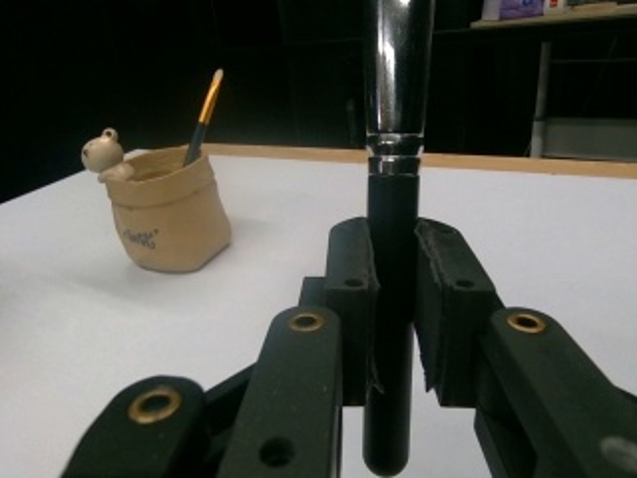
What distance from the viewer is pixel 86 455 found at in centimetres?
5.2

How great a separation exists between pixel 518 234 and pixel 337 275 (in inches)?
10.53

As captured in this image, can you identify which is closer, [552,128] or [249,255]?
[249,255]

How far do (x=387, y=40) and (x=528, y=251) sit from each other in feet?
0.807

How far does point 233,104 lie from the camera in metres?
1.577

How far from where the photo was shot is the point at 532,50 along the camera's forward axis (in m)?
1.436

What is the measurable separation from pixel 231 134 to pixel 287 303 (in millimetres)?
1458

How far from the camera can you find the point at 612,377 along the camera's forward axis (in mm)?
184

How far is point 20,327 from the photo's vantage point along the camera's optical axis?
30.8 centimetres

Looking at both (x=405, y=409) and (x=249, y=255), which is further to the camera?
(x=249, y=255)

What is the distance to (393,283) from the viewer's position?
8.9 centimetres

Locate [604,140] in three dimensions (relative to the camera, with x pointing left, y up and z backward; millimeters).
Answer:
(-995, 344, -1424)

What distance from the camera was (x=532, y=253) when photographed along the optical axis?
10.90 inches

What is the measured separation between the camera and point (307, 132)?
1.588 meters

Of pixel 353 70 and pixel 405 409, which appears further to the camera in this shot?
pixel 353 70

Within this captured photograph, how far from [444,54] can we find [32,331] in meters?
1.641

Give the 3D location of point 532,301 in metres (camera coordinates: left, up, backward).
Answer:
(-0.122, -0.036, -0.237)

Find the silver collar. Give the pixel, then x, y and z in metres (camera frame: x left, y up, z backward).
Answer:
(395,68), at (-0.014, 0.031, -0.077)
